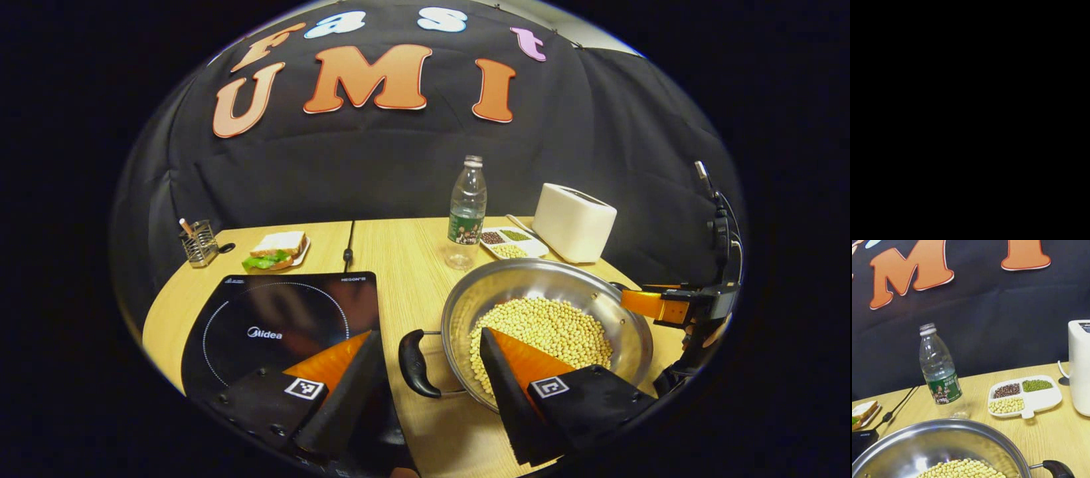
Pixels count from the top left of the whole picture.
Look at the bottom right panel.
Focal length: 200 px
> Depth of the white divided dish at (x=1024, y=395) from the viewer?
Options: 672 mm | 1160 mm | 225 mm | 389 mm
389 mm
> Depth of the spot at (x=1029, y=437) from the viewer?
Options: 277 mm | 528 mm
277 mm
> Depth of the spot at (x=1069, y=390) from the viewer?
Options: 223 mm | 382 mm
382 mm
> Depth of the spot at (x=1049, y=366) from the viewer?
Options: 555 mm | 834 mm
555 mm
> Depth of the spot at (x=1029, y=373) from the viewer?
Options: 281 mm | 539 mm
539 mm
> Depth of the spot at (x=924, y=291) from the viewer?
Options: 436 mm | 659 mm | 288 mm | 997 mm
659 mm
